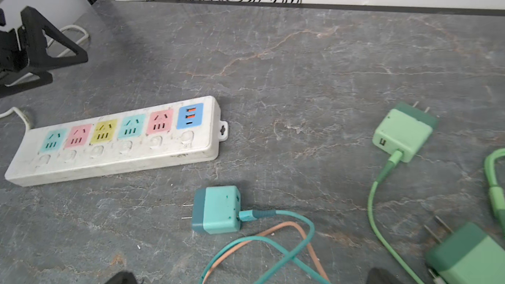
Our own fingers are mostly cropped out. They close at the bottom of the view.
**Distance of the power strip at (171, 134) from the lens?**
30.4 cm

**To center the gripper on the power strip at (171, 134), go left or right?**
Left

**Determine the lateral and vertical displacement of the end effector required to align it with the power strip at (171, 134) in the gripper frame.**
Left 10.1 cm, then down 4.0 cm

